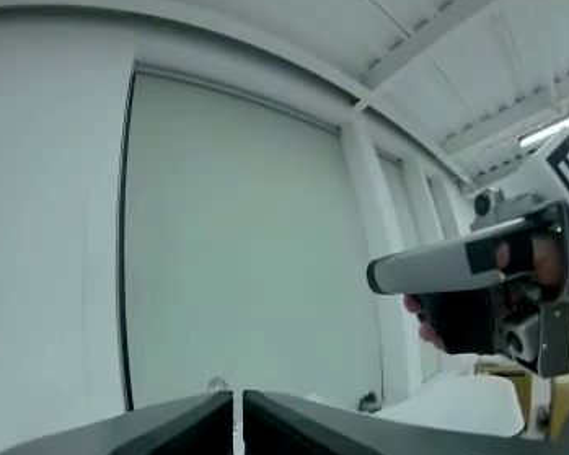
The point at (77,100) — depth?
0.7 m

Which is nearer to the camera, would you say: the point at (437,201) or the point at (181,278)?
the point at (181,278)

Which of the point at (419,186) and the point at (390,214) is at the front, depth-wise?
the point at (390,214)

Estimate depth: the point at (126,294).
0.7 m

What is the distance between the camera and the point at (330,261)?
1.5 m

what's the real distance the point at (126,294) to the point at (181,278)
0.2 m

